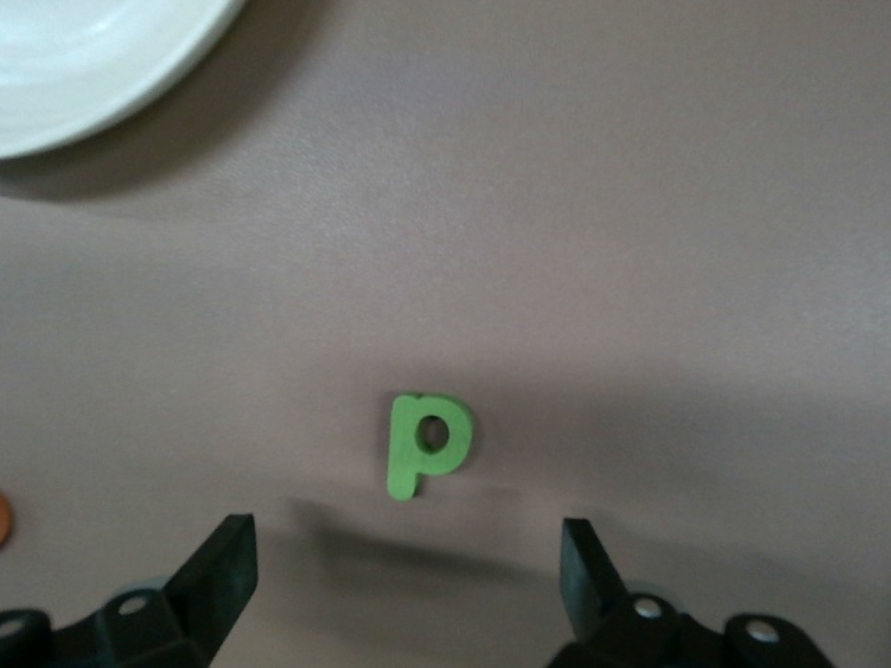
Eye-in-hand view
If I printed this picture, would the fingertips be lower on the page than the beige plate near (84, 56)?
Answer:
yes
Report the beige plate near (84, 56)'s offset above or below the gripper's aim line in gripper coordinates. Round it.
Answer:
up 14 cm
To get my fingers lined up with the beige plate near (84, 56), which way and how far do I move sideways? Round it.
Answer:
left 10 cm
